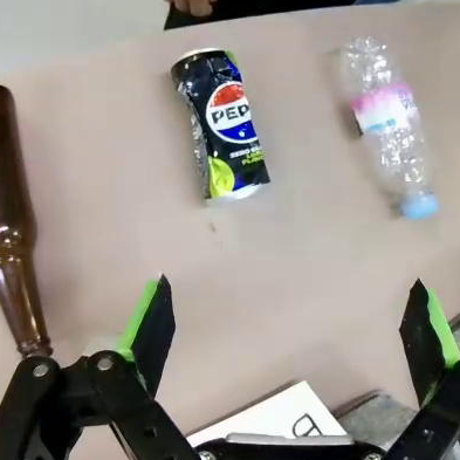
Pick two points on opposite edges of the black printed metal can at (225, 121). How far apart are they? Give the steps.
Real size ≈ 4.7 cm
Endpoints: (192, 131), (250, 115)
Size in the image = √((250 − 192)² + (131 − 115)²) = 60 px
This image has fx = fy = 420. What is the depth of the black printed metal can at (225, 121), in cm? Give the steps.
Depth = focal length × real size / size in the image = 420 × 4.7 / 60 = 32.9 cm
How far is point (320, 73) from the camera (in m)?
0.406
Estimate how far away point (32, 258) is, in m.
0.293
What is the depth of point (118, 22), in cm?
106.9
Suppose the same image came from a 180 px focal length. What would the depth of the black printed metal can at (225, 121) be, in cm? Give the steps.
Depth = focal length × real size / size in the image = 180 × 4.7 / 60 = 14.1 cm
